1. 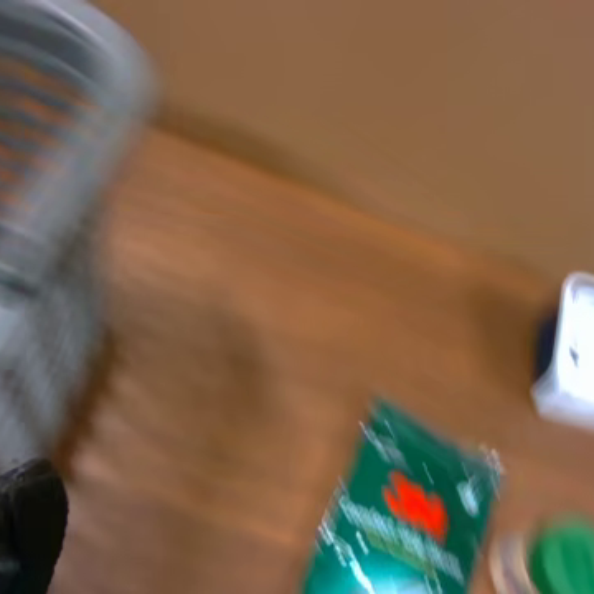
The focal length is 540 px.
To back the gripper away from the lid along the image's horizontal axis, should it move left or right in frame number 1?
left
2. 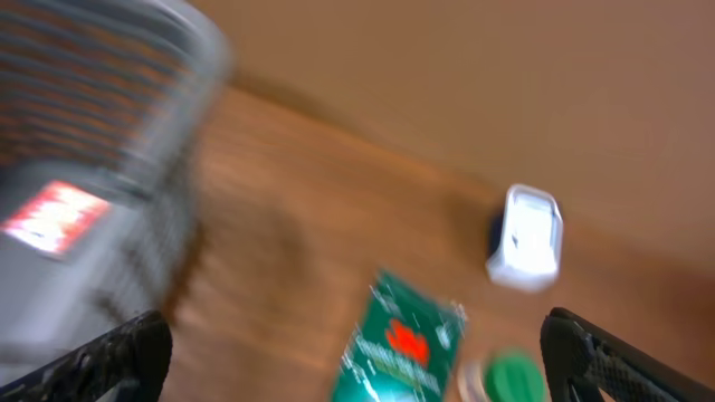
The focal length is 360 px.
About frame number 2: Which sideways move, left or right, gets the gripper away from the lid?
left
